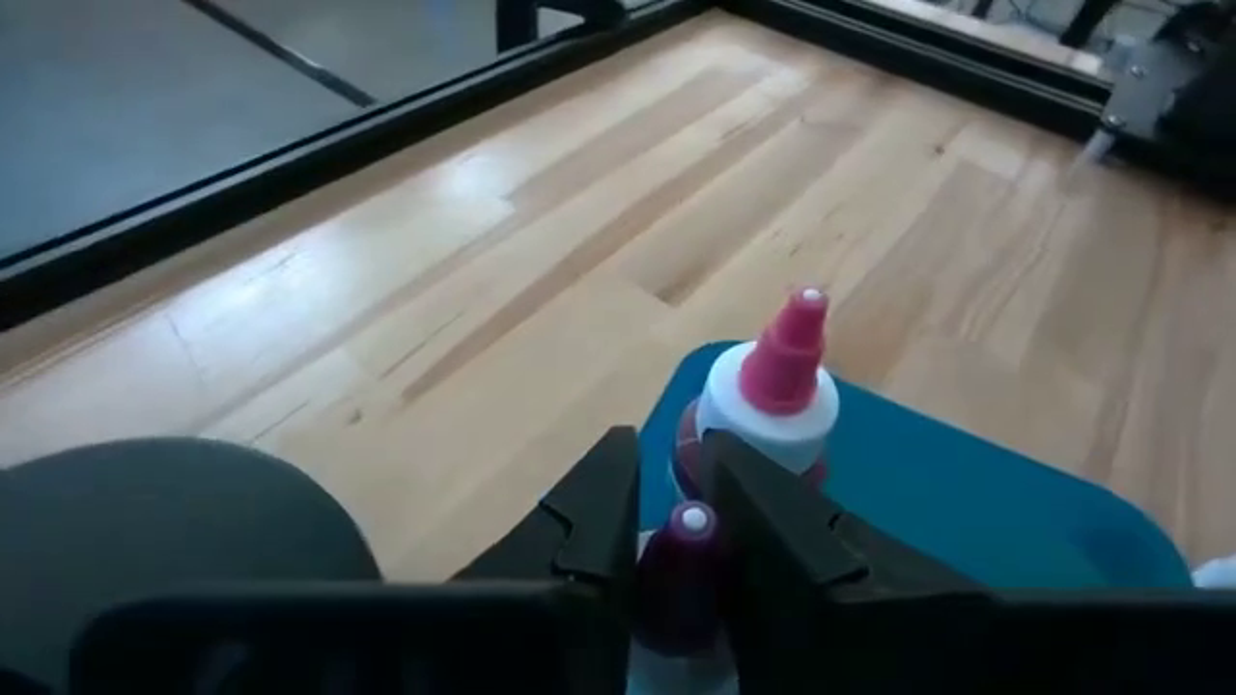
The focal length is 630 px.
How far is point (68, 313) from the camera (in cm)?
24.4
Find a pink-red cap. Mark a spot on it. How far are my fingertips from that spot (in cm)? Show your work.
Where the fingertips would meet: pixel (680, 463), depth ~ 11.0 cm
Pink-red cap: pixel (781, 377), depth ~ 11.7 cm
Forward = object depth - fingertip depth = 11.7 - 11.0 = 0.7 cm
Right of the fingertips ~ 2.0 cm
Down from the fingertips ~ -1.5 cm
Straight-line distance = sqrt(forward**2 + right**2 + down**2) = sqrt(0.7**2 + 2.0**2 + (-1.5)**2) = 2.6 cm
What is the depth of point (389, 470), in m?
0.215
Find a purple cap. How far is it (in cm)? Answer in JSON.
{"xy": [684, 543], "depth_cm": 8.7}
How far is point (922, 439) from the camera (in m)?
0.167
